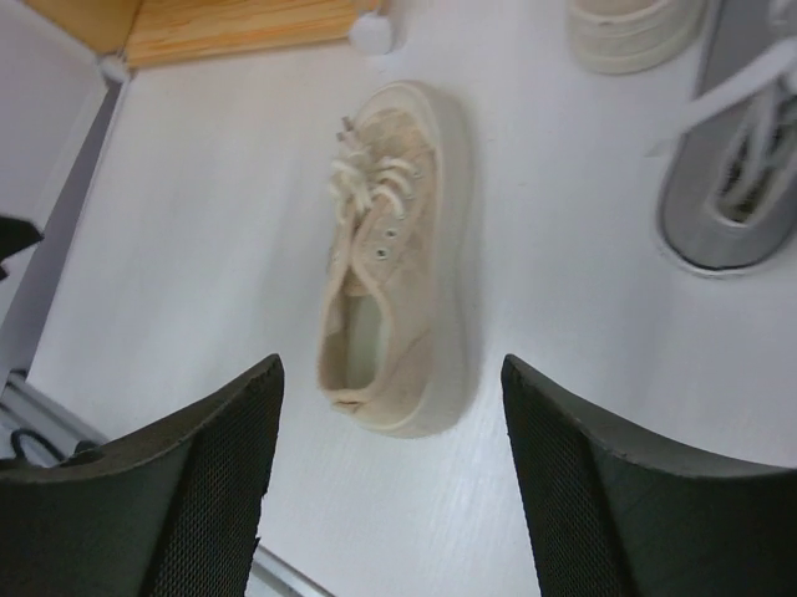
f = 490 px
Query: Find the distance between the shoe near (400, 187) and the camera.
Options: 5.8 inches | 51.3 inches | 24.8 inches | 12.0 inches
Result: 12.0 inches
